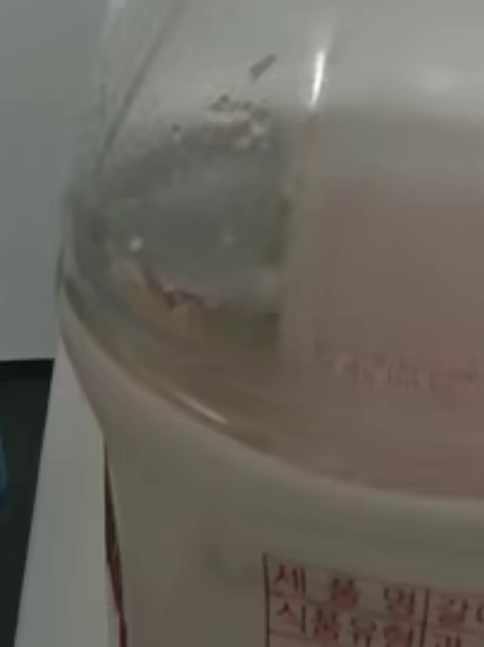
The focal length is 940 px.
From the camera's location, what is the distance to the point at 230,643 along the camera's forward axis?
0.230 ft

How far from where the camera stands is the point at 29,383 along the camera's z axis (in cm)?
168.5

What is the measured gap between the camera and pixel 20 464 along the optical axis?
1.519 meters

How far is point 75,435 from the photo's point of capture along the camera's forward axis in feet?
0.904

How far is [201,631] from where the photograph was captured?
71 millimetres

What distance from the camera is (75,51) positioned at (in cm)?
133.9

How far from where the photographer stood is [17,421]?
1.603m
